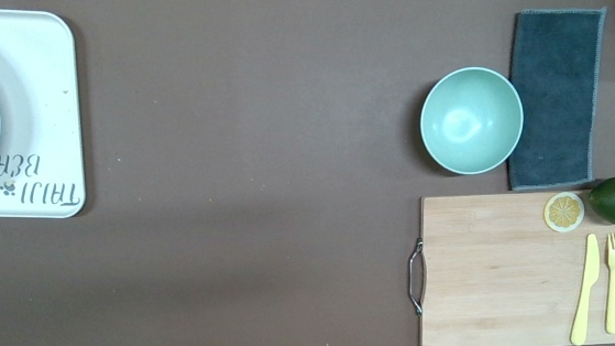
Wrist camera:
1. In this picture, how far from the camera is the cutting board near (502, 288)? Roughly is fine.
625 millimeters
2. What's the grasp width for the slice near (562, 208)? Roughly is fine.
58 millimeters
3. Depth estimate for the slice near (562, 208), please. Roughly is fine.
604 millimeters
